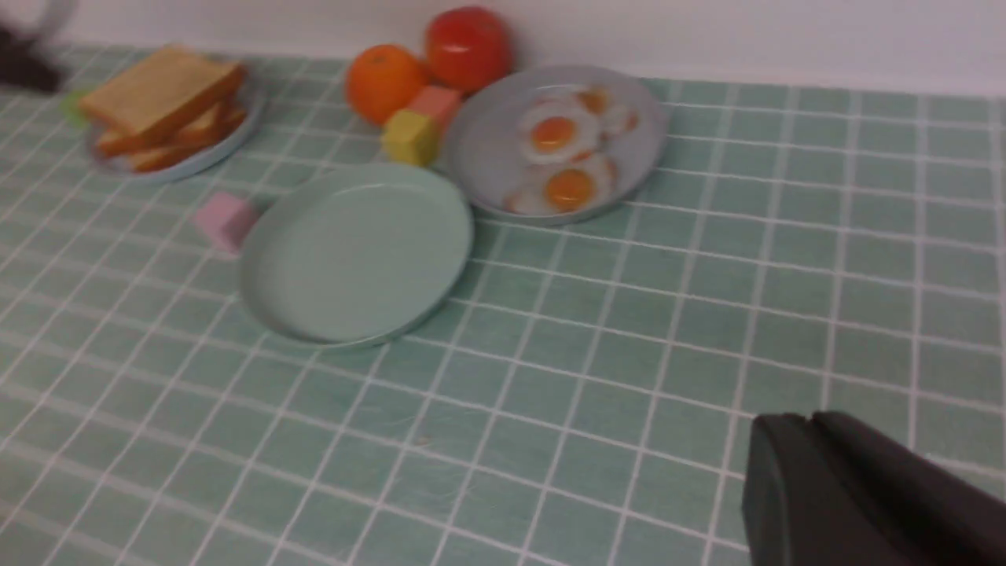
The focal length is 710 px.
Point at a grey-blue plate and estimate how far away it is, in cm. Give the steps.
Position in the image: (483, 163)
Opposite edges: (442, 145), (664, 145)
Apparent size = 664 - 442 = 222 px
True size ~ 18.7 cm
Depth = focal length * true size / apparent size = 710 * 18.7 / 222 = 59.8 cm
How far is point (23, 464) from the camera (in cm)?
51.5
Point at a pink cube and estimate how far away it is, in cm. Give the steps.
Position in the image: (225, 217)
Opposite edges: (202, 206), (247, 233)
Apparent size = sqrt((247 - 202)**2 + (233 - 206)**2) = 52 px
True size ~ 4.3 cm
Depth = focal length * true size / apparent size = 710 * 4.3 / 52 = 58.7 cm
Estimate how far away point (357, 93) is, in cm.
63.6
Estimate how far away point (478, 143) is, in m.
0.63
